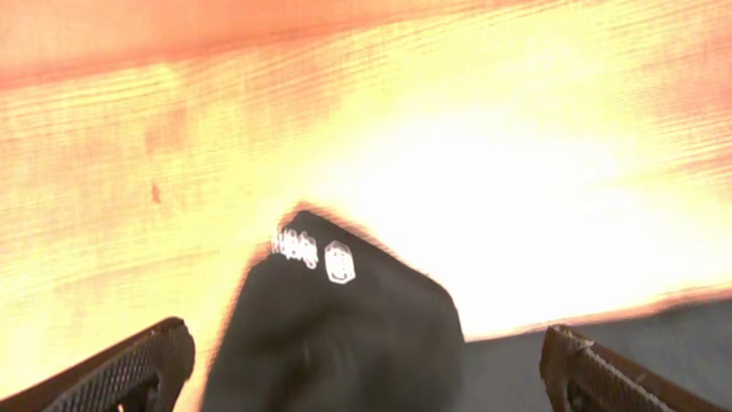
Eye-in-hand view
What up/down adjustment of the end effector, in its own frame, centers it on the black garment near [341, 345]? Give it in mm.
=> Down 128 millimeters.
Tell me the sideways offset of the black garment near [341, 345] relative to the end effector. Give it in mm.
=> Left 17 millimeters.
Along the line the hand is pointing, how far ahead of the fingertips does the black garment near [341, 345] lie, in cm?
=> 11.9 centimeters.
